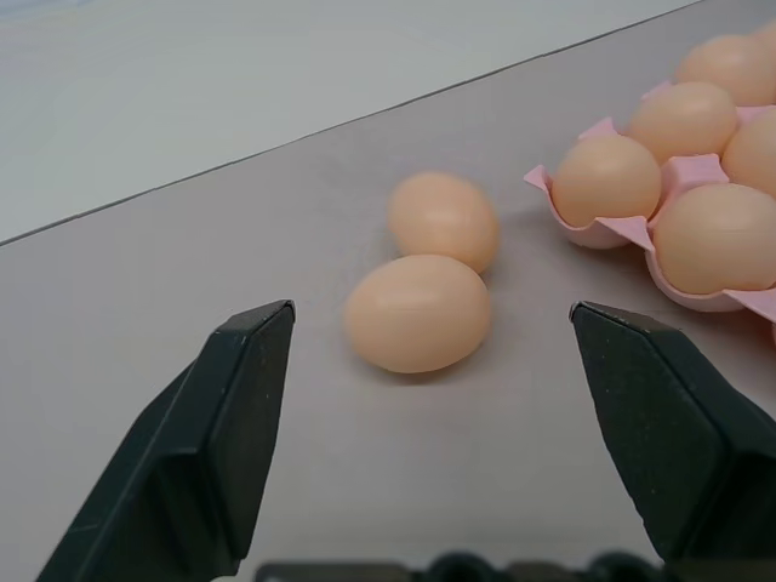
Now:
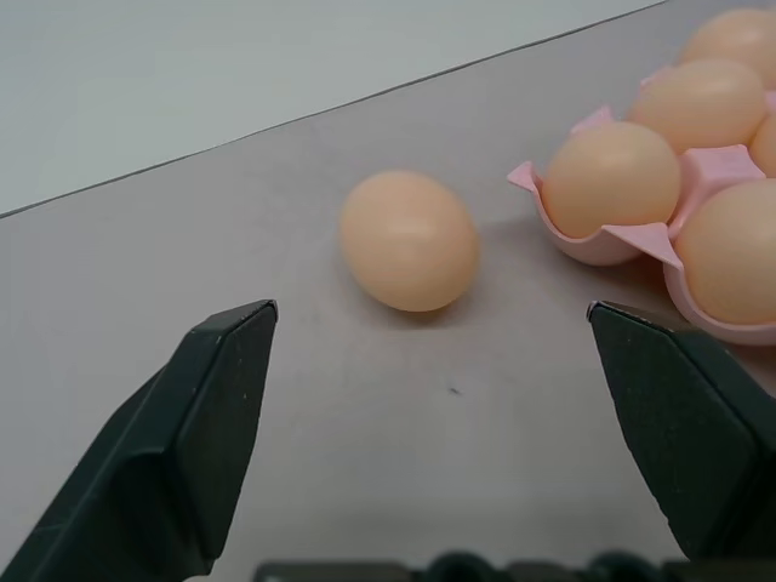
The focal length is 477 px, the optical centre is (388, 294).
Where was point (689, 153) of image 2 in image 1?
[671, 160]
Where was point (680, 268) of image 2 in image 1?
[653, 253]
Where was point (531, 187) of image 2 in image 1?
[542, 186]
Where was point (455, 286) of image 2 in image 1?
[480, 264]
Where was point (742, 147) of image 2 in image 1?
[714, 155]
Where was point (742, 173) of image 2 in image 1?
[710, 177]
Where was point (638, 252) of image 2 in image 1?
[623, 239]
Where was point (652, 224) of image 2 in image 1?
[635, 217]
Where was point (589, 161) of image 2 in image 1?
[588, 167]
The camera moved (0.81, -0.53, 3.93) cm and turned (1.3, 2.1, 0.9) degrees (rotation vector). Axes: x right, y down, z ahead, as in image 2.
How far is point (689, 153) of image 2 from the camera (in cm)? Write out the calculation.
In image 1: (671, 160)
Lens distortion: small
Corrected for the turn = (671, 160) rotated by (-1.3, -2.1, -0.9) degrees = (644, 170)
Parallax in x = 644 − 689 = -45 px
Pixels from centre = 644 − 388 = 256 px
Depth = (focal length × move right − pixels from centre × move ahead) / parallax = (477 × 0.81 − 256 × 3.93) / (-45) = (386.37 − 1006.08) / (-45) = -619.71 / (-45) = 13.8 cm
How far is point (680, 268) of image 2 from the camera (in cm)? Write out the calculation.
In image 1: (653, 253)
Lens distortion: small
Corrected for the turn = (653, 253) rotated by (-1.3, -2.1, -0.9) degrees = (630, 261)
Parallax in x = 630 − 680 = -50 px
Pixels from centre = 630 − 388 = 242 px
Depth = (focal length × move right − pixels from centre × move ahead) / parallax = (477 × 0.81 − 242 × 3.93) / (-50) = (386.37 − 951.06) / (-50) = -564.69 / (-50) = 11.3 cm
